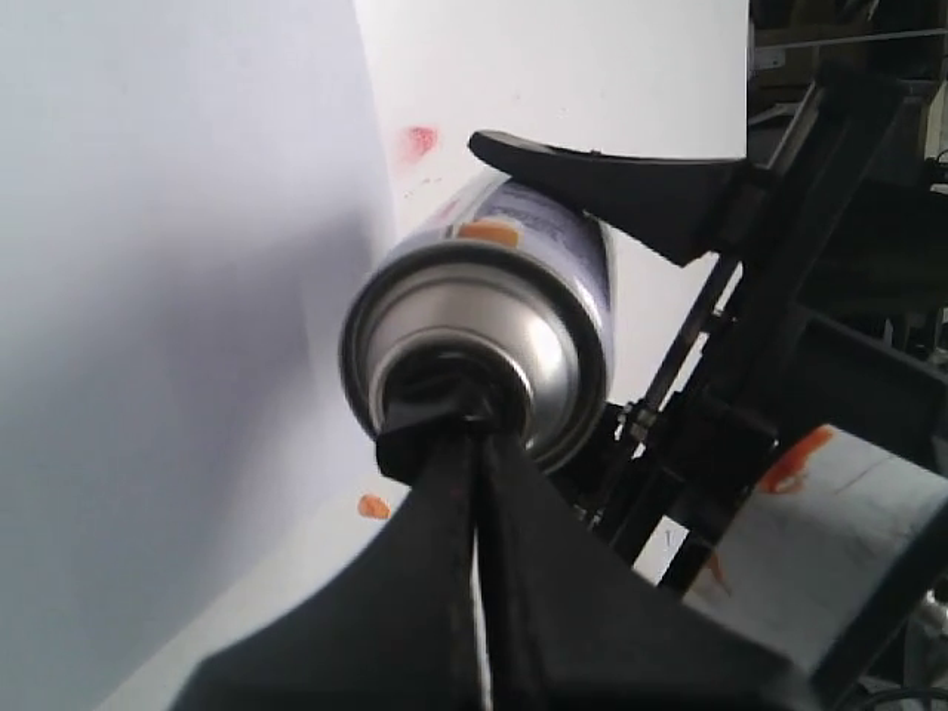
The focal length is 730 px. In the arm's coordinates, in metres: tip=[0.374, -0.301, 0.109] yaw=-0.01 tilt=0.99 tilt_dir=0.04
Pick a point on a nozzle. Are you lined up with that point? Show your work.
Nozzle: pixel (442, 397)
Spot straight below the gripper: (49, 360)
Offset right in the picture ≈ 0.003 m
Offset up in the picture ≈ 0.018 m (measured in the arm's xy plane; from this camera angle, the point appears below the landing spot)
Picture right, in the arm's axes = (cos(yaw), sin(yaw)) = (cos(-0.01), sin(-0.01)) = (1.000, -0.010)
Picture up, in the arm's axes = (-sin(yaw), cos(yaw)) = (0.010, 1.000)
Move = offset right * picture right + offset up * picture up = 0.003 * (1.000, -0.010) + 0.018 * (0.010, 1.000) = (0.003, 0.018) m
Target = tip + move = (0.374, -0.301) + (0.003, 0.018) = (0.377, -0.283) m
Length of the move = sqrt(0.003^2 + 0.018^2) = 0.018 m
Lined up (within 0.02 m)? 0.018 < 0.02, so yes
